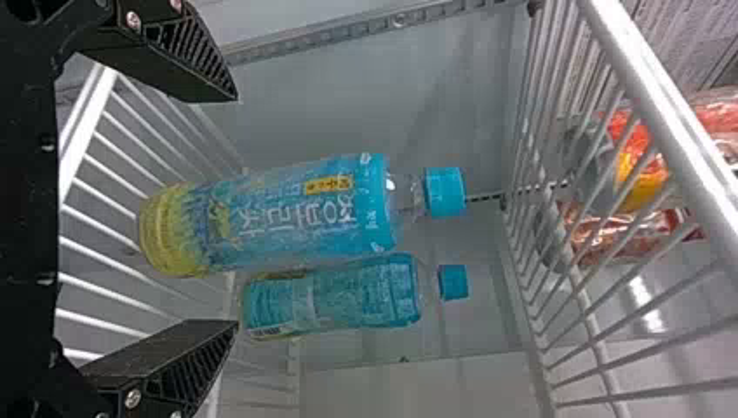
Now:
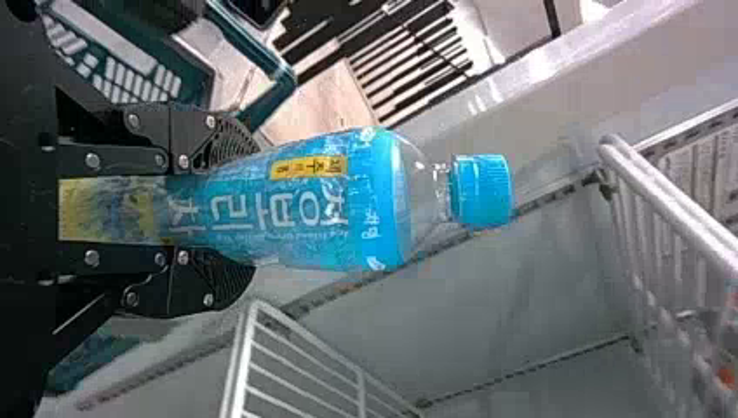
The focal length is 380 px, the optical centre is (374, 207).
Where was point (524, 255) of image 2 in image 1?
[437, 73]
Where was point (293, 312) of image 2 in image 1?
hidden
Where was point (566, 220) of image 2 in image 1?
[488, 38]
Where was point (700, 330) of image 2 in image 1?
[563, 151]
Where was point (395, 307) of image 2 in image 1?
[295, 101]
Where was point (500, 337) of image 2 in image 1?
[392, 168]
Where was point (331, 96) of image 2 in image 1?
out of view
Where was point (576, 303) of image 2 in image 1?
[469, 149]
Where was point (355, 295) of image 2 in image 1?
[253, 71]
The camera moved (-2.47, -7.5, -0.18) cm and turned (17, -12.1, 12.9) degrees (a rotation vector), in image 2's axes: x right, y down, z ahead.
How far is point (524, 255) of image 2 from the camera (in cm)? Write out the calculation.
Same point in image 1: (437, 73)
Lens distortion: small
Corrected for the turn = (437, 73) rotated by (-17, 12.1, -12.9) degrees = (497, 168)
Disparity in y = 168 - 255 = -87 px
Pixels from centre = 168 - 207 = -39 px
Depth = (focal length * move down - pixels from centre * move ahead) / disparity = (380 * (-7.5) - (-39) * (-0.18)) / (-87) = (-2850 - 7.02) / (-87) = -2857.02 / (-87) = 32.8 cm
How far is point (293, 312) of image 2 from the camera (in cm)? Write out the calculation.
Same point in image 1: hidden, so can't triangulate
Depth ~ 34.0 cm
